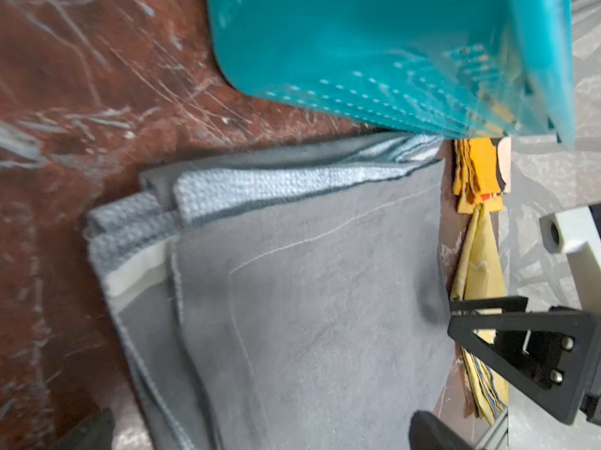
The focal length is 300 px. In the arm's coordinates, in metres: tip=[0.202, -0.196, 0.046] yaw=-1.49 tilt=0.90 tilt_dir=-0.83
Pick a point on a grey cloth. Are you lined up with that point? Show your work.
Grey cloth: pixel (312, 298)
Where the gripper would land if it went straight down: (204, 399)
Error right in the picture ≈ 0.061 m
Error up in the picture ≈ 0.032 m
Picture right, in the arm's axes = (cos(yaw), sin(yaw)) = (cos(-1.49), sin(-1.49)) = (0.081, -0.997)
Picture up, in the arm's axes = (-sin(yaw), cos(yaw)) = (0.997, 0.081)
Move = error right × picture right + error up × picture up = 0.061 × (0.081, -0.997) + 0.032 × (0.997, 0.081) = (0.037, -0.058) m
New position = tip + move = (0.202, -0.196) + (0.037, -0.058) = (0.239, -0.254) m
Length of the move = √(0.037² + (-0.058)²) = 0.069 m
Lined up (within 0.02 m)? 0.069 ≥ 0.02, so no
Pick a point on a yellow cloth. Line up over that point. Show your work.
Yellow cloth: pixel (478, 283)
Where the gripper would land if it went straight down: (204, 399)
Error right in the picture ≈ 0.408 m
Error up in the picture ≈ 0.027 m
Picture right, in the arm's axes = (cos(yaw), sin(yaw)) = (cos(-1.49), sin(-1.49)) = (0.081, -0.997)
Picture up, in the arm's axes = (-sin(yaw), cos(yaw)) = (0.997, 0.081)
Move = error right × picture right + error up × picture up = 0.408 × (0.081, -0.997) + 0.027 × (0.997, 0.081) = (0.060, -0.405) m
New position = tip + move = (0.202, -0.196) + (0.060, -0.405) = (0.262, -0.601) m
Length of the move = √(0.060² + (-0.405)²) = 0.409 m
Lined up to begin with (within 0.02 m)? 0.409 ≥ 0.02, so no
